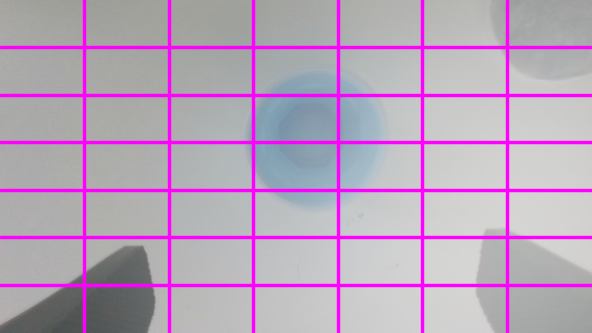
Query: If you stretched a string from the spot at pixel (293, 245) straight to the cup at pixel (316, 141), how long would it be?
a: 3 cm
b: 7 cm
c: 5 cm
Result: b: 7 cm
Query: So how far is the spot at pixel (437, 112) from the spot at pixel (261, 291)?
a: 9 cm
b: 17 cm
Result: b: 17 cm
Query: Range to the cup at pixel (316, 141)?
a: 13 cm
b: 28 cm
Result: b: 28 cm
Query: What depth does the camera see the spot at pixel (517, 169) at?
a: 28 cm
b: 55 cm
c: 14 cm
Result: a: 28 cm
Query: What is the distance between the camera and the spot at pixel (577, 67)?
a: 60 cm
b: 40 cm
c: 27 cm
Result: c: 27 cm
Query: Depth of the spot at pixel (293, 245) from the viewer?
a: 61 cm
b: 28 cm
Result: b: 28 cm
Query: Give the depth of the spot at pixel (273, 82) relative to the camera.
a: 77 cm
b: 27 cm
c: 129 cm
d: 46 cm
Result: b: 27 cm
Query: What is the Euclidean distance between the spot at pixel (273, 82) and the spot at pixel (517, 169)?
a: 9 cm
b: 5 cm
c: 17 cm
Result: c: 17 cm
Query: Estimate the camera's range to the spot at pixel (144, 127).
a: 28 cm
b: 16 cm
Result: a: 28 cm
